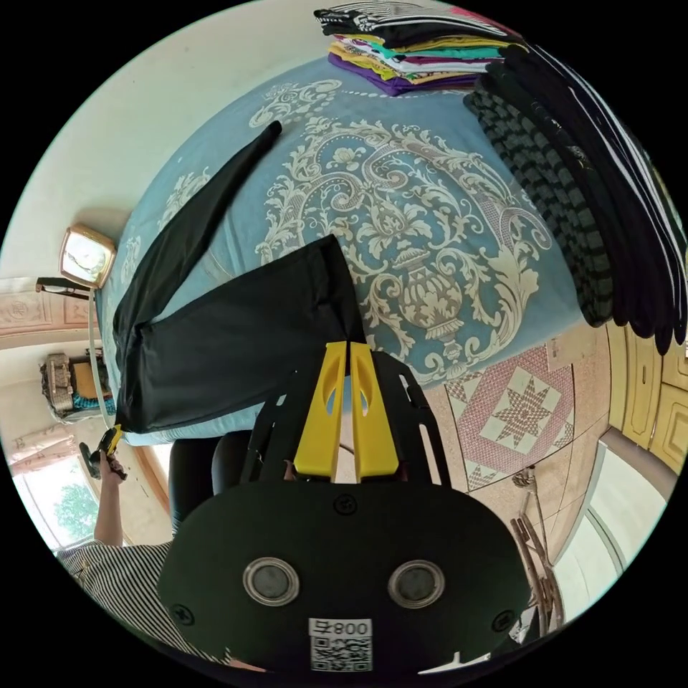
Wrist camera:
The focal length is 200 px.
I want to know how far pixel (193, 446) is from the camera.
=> I'd say 306 mm.
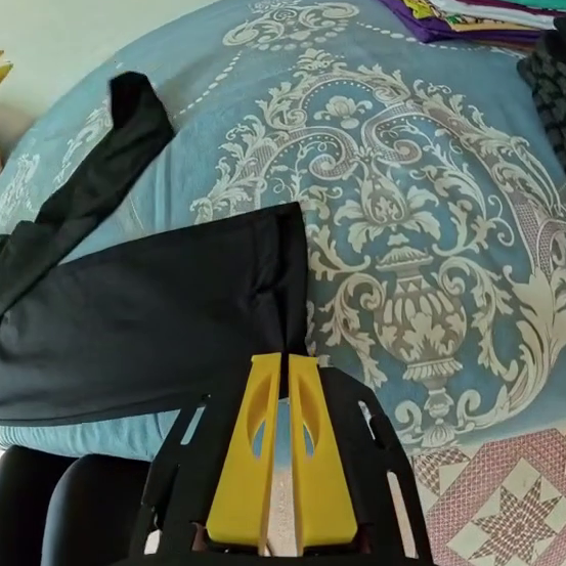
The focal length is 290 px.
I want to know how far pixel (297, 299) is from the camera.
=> I'd say 175 mm.
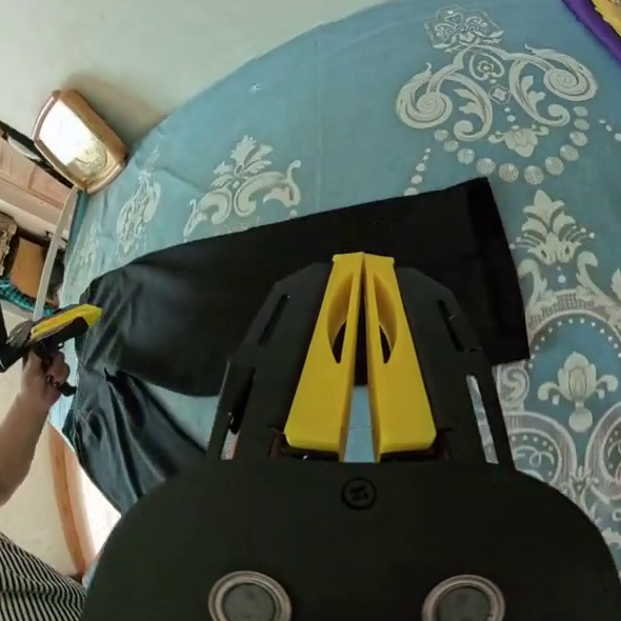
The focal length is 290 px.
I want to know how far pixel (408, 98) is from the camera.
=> I'd say 213 mm.
